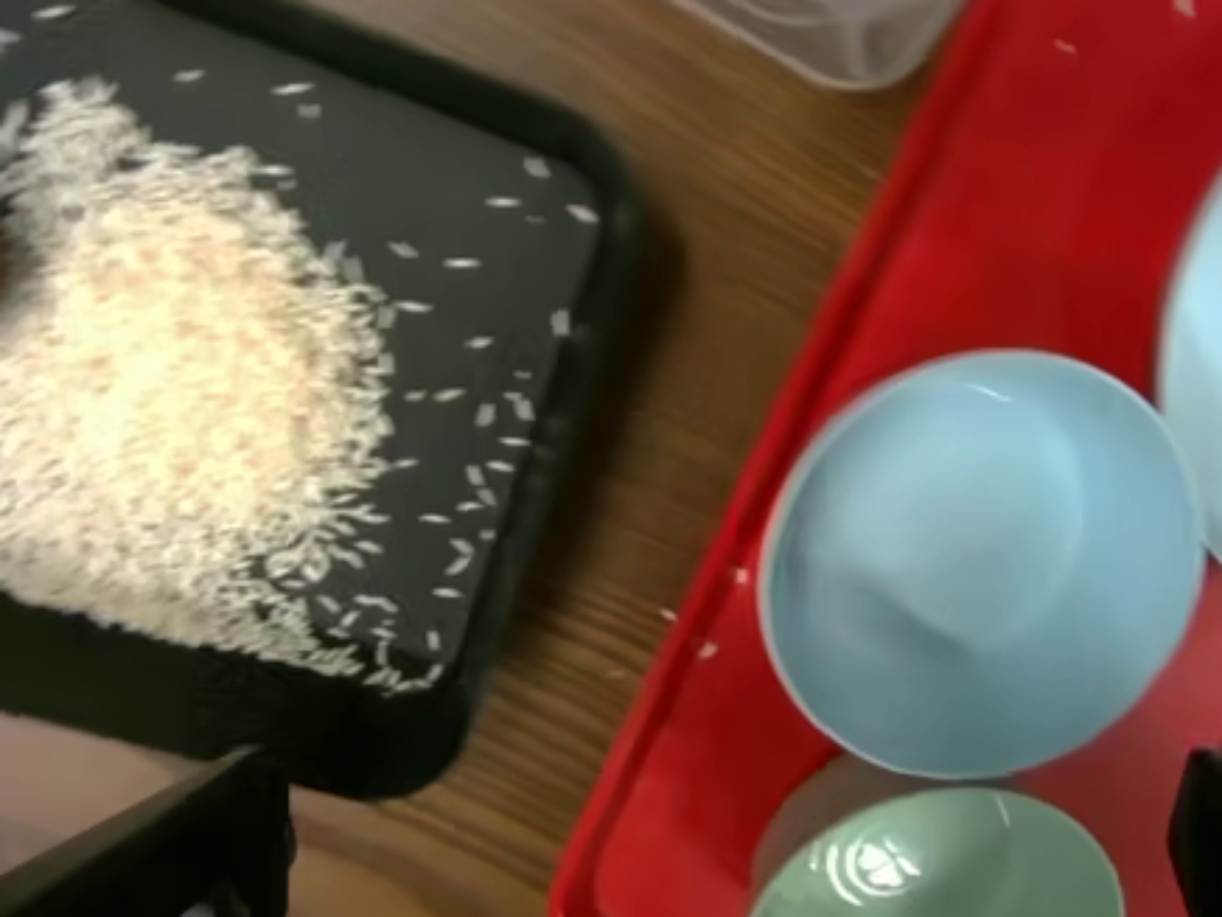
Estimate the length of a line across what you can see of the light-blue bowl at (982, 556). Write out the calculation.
Physical size ≈ 12.0 cm
Edges: (772, 660), (1185, 472)
Size in pixels = √((1185 - 772)² + (660 - 472)²) = 454 px
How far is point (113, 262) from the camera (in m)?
0.231
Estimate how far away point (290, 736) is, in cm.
25.8
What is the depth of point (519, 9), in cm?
23.1
